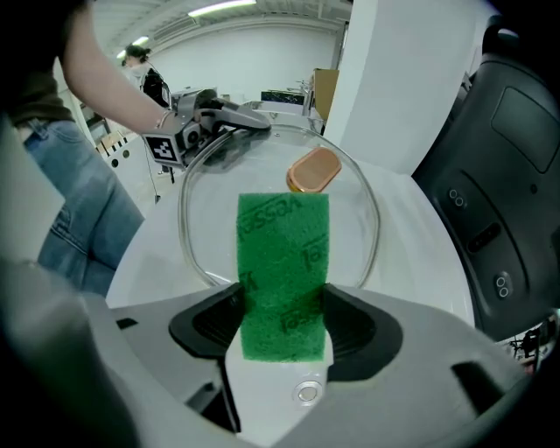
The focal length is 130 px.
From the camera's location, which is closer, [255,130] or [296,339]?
[296,339]

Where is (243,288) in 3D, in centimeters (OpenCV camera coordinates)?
(-2.9, 5.3, 9.5)

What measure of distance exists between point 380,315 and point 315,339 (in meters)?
0.07

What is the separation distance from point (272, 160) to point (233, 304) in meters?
0.24

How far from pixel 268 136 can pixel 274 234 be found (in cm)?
17.7

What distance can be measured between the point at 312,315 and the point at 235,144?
0.25m

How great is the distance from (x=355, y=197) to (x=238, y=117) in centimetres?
25.0

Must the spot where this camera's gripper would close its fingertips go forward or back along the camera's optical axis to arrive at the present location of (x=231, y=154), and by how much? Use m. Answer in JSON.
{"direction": "forward", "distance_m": 0.096}

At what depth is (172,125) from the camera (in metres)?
0.13

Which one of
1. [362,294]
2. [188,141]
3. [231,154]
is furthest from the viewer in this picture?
[231,154]

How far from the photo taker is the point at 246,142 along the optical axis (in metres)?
0.20

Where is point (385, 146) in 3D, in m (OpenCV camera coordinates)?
(0.245, -0.173, 0.235)

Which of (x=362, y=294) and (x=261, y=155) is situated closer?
(x=362, y=294)

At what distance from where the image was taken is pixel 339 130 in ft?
0.86

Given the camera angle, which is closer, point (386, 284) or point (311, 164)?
point (311, 164)

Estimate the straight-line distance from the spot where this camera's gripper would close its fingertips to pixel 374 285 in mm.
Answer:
186

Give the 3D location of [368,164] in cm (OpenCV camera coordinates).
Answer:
(19.8, -12.7, 25.0)

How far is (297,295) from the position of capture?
0.314 feet

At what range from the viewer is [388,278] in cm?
16.9

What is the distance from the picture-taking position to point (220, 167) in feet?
0.67

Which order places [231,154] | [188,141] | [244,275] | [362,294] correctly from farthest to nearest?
[231,154]
[188,141]
[244,275]
[362,294]

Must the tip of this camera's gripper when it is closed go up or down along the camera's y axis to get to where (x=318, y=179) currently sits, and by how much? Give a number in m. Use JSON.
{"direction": "up", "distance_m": 0.089}

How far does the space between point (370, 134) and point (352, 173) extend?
109 millimetres

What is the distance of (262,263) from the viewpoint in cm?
9.7

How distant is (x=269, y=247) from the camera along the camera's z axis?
0.10 meters

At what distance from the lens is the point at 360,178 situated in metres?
0.23

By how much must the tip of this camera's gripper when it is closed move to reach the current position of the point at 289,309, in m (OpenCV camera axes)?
(0.014, 0.019, -0.012)
